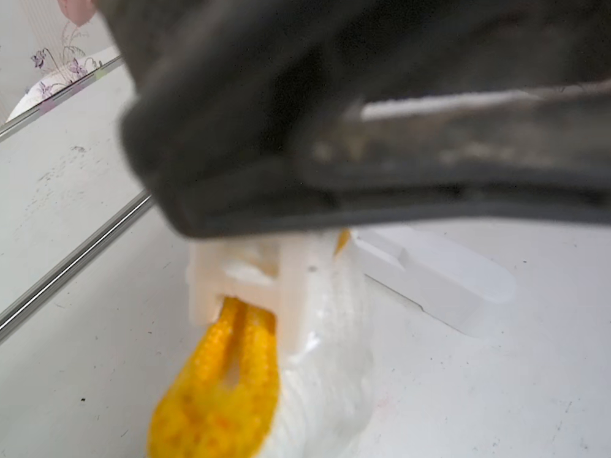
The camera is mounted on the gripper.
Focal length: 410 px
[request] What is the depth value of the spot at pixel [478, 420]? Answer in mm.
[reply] It's 289 mm away.
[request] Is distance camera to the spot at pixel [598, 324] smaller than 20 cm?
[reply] no
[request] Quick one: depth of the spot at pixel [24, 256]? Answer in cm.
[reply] Approximately 34.4 cm.
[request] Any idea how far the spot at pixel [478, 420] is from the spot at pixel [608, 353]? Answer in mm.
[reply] Looks like 104 mm.
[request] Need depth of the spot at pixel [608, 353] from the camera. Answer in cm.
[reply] Somewhere near 32.6 cm.
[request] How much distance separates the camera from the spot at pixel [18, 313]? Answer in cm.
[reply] Somewhere near 30.3 cm.
